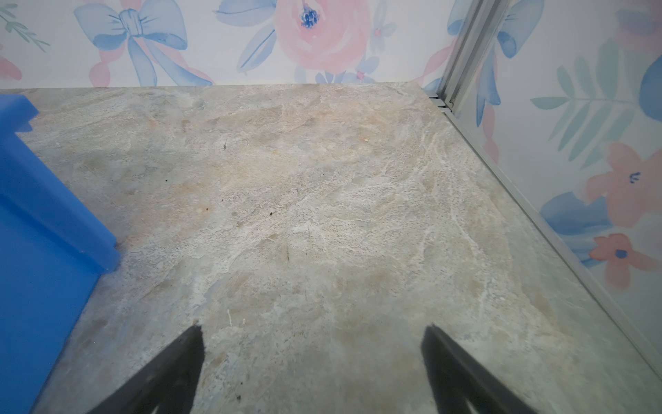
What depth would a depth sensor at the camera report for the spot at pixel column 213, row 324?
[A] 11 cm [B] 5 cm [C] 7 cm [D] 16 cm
[D] 16 cm
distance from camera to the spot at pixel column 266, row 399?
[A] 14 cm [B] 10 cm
[A] 14 cm
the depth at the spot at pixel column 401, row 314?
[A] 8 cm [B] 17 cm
[B] 17 cm
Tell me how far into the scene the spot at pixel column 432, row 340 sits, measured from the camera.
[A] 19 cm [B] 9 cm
[B] 9 cm
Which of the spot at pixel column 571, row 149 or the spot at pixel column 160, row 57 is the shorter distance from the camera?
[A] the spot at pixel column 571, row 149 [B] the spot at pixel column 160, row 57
[A] the spot at pixel column 571, row 149
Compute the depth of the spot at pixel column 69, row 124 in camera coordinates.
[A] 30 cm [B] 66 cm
[A] 30 cm
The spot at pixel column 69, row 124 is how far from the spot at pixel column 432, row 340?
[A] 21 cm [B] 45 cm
[B] 45 cm
